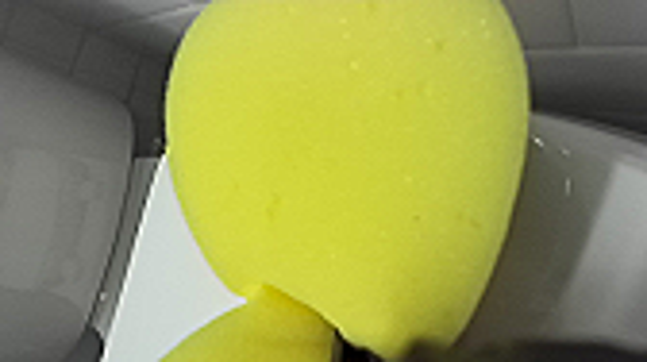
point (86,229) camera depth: 15.5 in
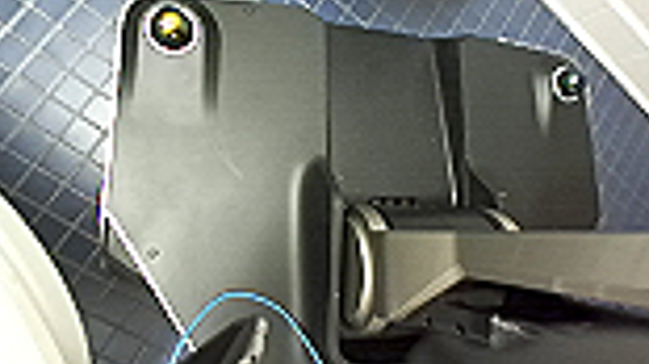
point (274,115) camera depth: 16.6 in
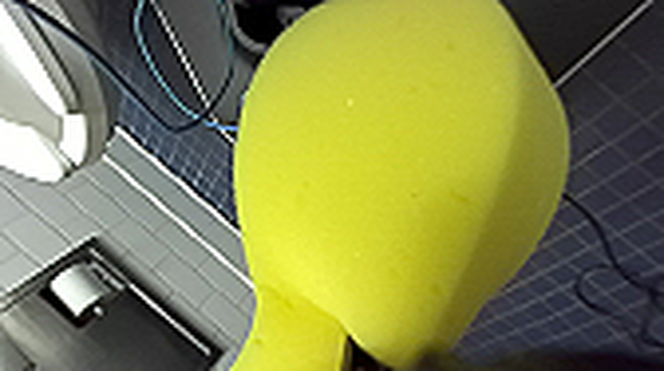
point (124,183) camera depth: 50.3 in
